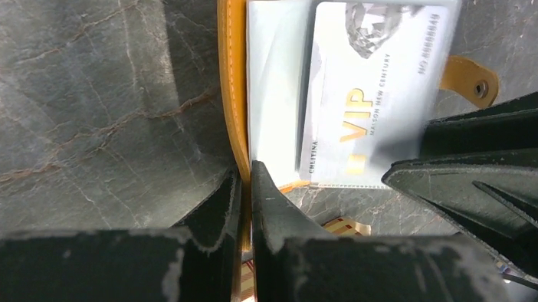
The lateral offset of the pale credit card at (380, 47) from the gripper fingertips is 2.1 in right.
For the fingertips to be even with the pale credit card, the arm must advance 1.1 in.
